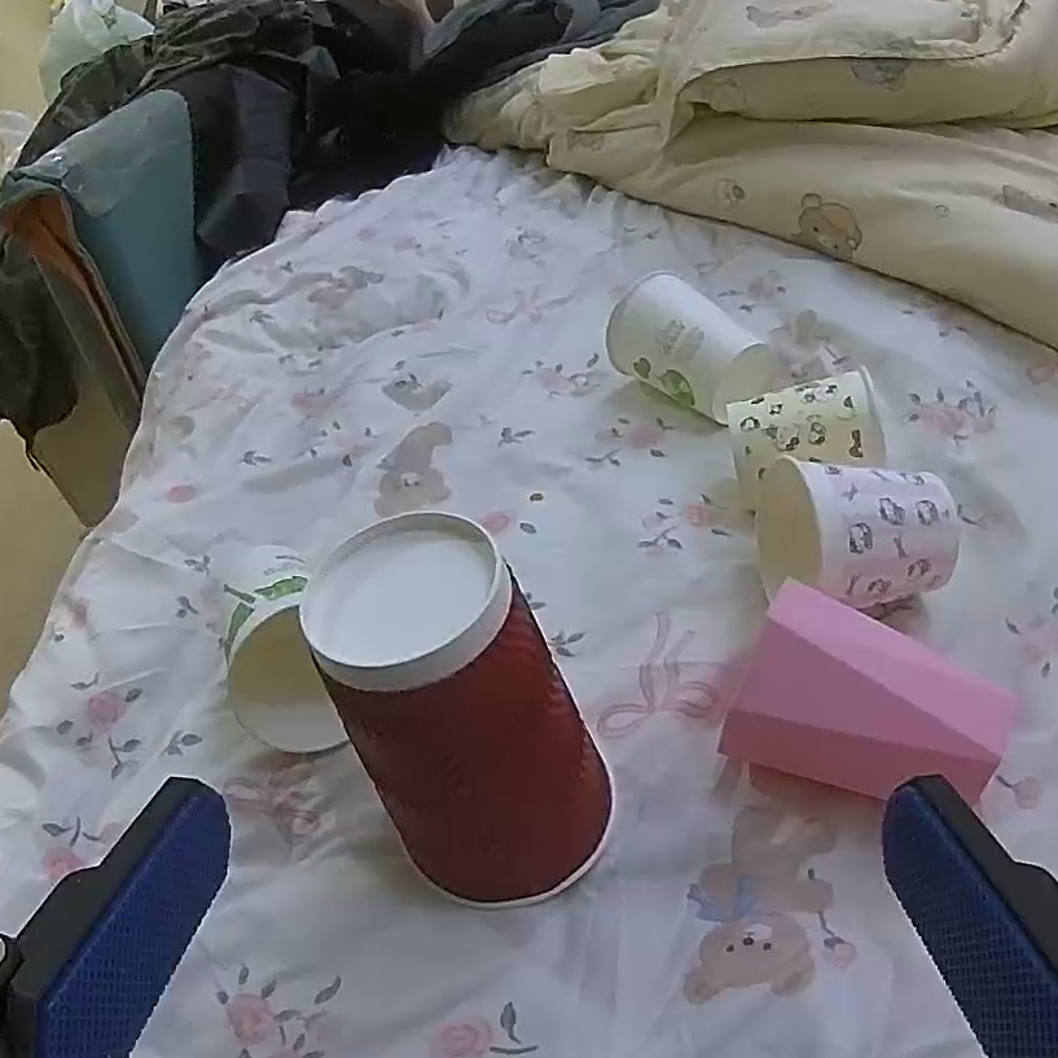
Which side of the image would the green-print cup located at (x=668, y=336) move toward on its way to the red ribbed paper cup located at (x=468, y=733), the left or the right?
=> left
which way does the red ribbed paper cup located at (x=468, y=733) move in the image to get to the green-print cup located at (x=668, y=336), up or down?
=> up
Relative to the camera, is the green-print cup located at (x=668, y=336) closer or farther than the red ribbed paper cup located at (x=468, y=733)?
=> farther
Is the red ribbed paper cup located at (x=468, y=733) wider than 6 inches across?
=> nope
